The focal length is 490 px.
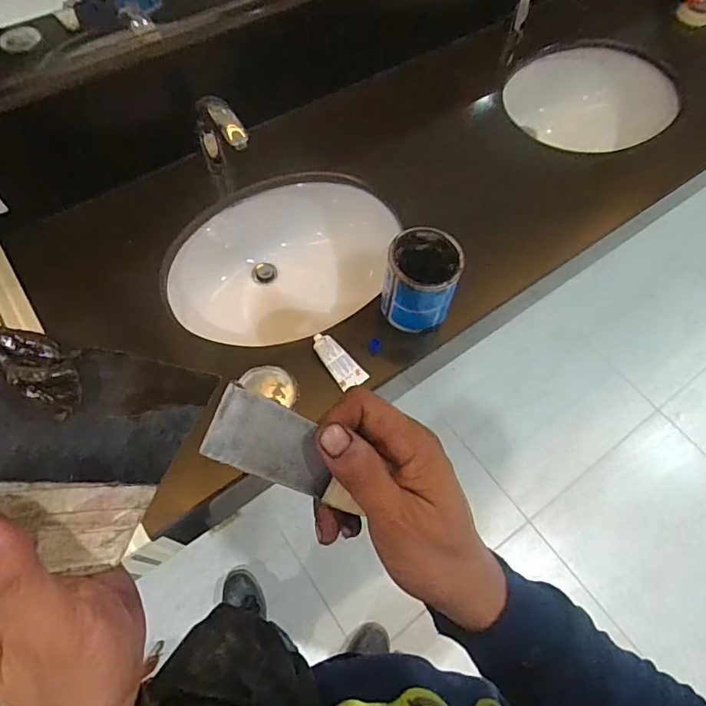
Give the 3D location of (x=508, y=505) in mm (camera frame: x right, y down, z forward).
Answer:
(469, 459, 1471)

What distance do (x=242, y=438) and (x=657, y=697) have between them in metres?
0.303

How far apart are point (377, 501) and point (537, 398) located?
57.57 inches

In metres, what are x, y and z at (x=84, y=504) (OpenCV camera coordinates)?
(-0.112, 0.063, 0.203)

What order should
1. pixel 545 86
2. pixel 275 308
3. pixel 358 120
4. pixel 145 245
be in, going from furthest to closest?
1. pixel 545 86
2. pixel 358 120
3. pixel 275 308
4. pixel 145 245

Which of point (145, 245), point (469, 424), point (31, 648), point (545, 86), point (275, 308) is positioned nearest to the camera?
point (31, 648)

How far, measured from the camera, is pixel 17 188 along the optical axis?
41.37 inches

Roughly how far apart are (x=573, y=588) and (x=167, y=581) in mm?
1118

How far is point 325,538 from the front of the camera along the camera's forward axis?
253mm

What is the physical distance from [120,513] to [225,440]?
0.054 m

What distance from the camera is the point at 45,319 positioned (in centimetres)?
78.1

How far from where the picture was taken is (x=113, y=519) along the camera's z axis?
21.5cm

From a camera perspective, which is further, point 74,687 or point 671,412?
point 671,412

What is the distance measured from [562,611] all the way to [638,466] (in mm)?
1525

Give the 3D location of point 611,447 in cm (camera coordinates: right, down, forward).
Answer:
(83.4, 30.6, 157.6)

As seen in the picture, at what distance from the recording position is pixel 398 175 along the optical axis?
109.3 centimetres

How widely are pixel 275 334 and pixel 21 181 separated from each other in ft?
2.143

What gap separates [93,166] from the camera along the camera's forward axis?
1139 millimetres

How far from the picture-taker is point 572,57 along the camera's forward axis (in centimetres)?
116.7

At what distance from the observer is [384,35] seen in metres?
1.025

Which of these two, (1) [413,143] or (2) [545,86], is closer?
(1) [413,143]

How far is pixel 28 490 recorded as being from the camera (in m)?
0.184

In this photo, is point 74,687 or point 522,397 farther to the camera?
point 522,397
